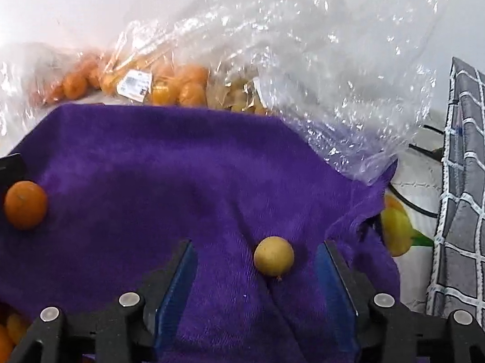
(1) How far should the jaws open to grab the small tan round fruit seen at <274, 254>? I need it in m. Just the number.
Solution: 0.024
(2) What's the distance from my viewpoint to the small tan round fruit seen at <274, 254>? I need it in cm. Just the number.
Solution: 15.8
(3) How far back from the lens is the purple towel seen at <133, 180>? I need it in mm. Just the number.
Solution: 224
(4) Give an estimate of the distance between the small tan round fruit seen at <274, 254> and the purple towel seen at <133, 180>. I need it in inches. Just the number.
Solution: 5.5
